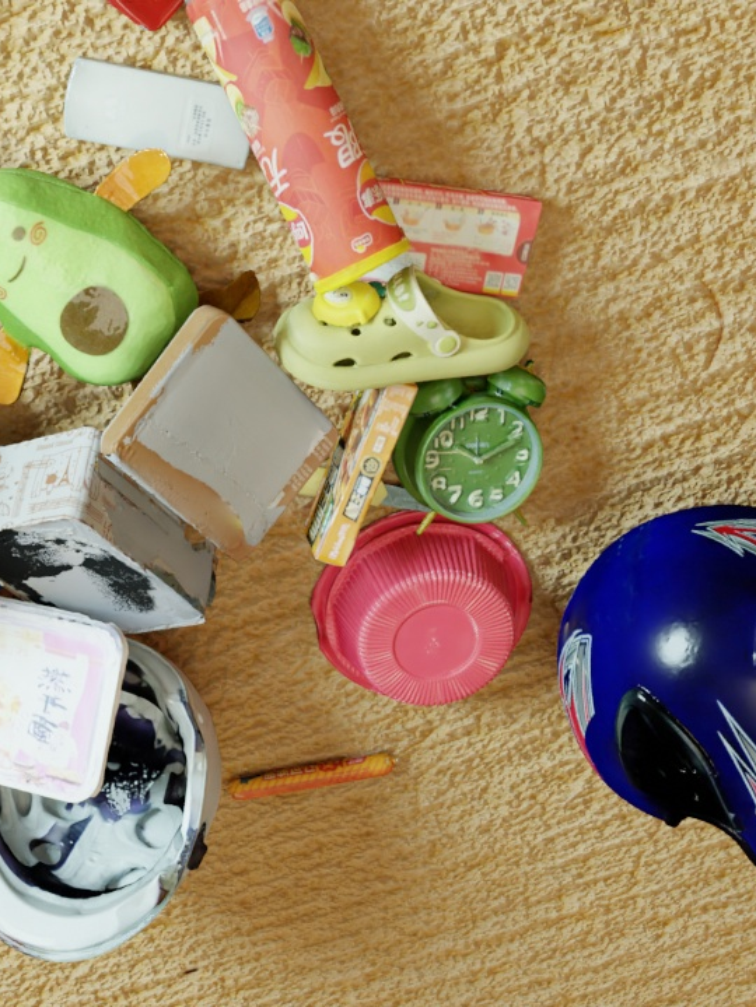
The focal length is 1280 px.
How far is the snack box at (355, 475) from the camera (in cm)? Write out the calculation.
Edge pixels: (392, 385), (326, 565)
Real size: about 15.0 cm
Apparent size = sqrt((392 - 326)^2 + (565 - 385)^2) = 192 px
Distance = focal length * real size / apparent size = 1280 * 15.0 / 192 = 100.0 cm
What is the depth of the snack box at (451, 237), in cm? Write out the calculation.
Edge pixels: (379, 184), (541, 205)
Real size: about 12.2 cm
Apparent size = sqrt((541 - 379)^2 + (205 - 184)^2) = 163 px
Distance = focal length * real size / apparent size = 1280 * 12.2 / 163 = 95.8 cm
